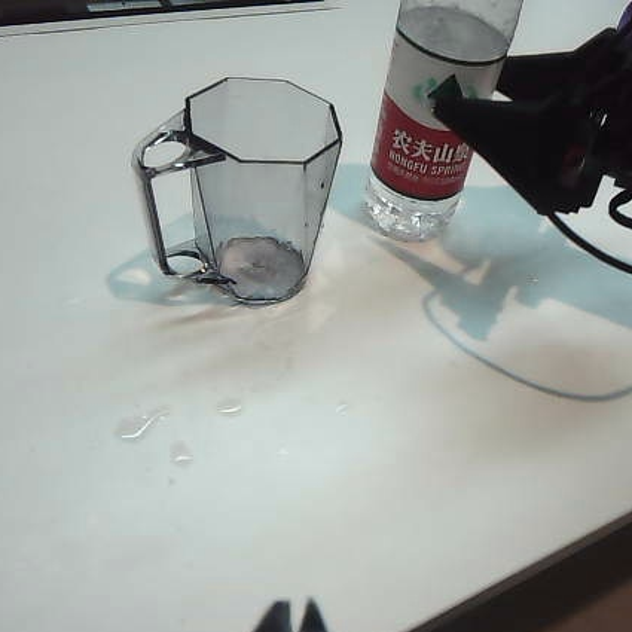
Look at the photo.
[INFO] the mug span across: 10cm
[INFO] the table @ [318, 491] distance from lens: 33cm
[INFO] proximity winner the bottle vs the mug: the mug
